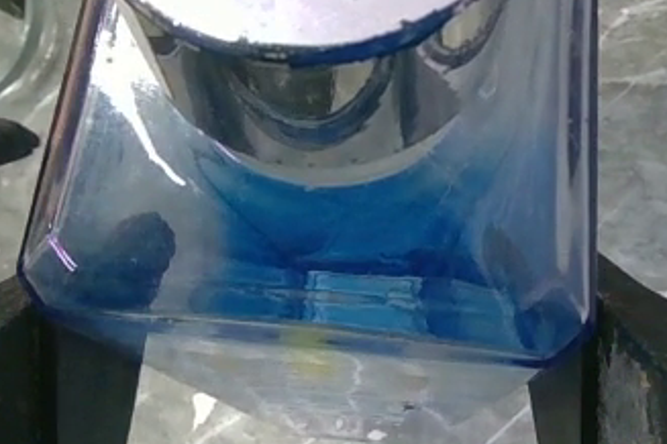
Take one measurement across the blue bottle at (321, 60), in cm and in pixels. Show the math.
Real size: about 5.9 cm
Edge pixels: (80, 24), (594, 102)
Size in the image = sqrt((594 - 80)^2 + (102 - 24)^2) = 520 px
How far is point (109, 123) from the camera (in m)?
0.098
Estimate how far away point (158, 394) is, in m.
0.431
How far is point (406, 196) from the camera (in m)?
0.092
